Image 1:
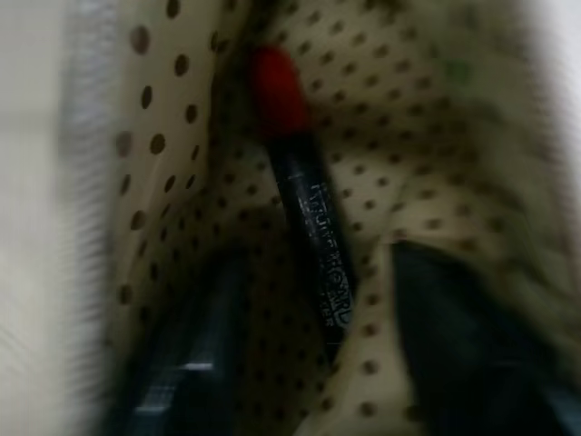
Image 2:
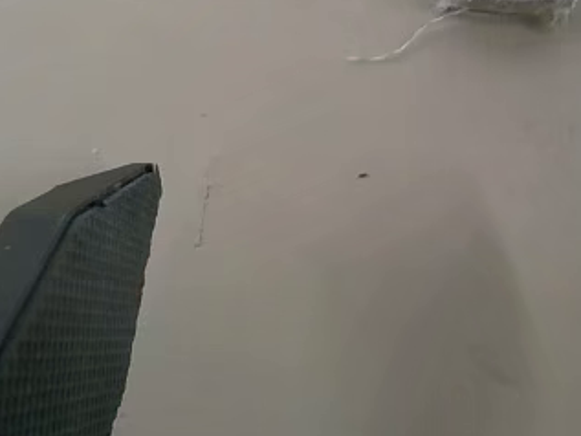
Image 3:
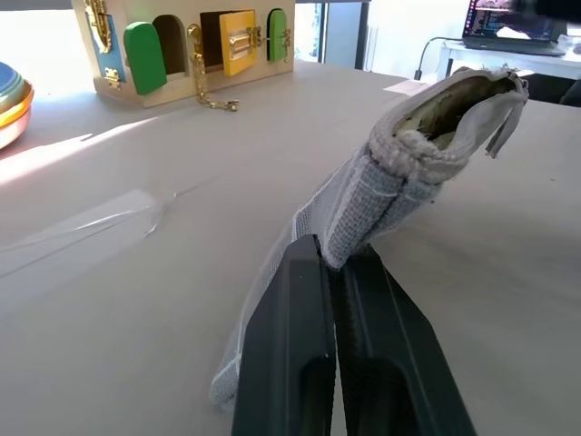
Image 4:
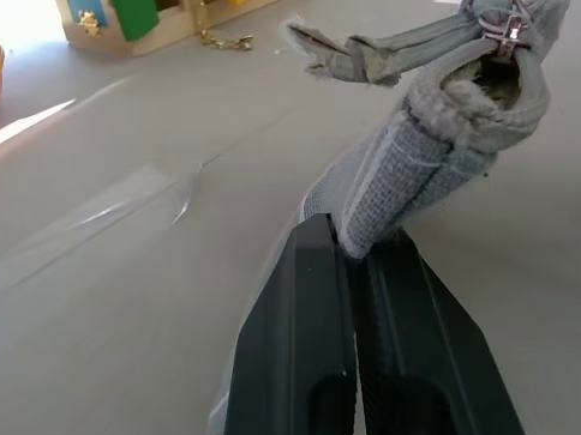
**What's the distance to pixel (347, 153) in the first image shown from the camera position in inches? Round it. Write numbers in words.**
five inches

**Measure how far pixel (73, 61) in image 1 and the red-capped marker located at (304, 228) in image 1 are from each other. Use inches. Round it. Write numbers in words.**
three inches

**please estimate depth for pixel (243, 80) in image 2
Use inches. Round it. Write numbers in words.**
five inches

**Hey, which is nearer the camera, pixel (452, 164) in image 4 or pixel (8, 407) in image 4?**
pixel (452, 164) in image 4

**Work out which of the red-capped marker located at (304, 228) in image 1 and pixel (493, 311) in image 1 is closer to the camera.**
pixel (493, 311) in image 1

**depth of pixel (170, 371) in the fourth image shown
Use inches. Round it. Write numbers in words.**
six inches

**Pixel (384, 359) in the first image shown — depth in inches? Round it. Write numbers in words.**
three inches

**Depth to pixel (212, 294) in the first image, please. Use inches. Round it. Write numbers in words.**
three inches

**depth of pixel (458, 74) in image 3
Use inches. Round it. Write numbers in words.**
three inches

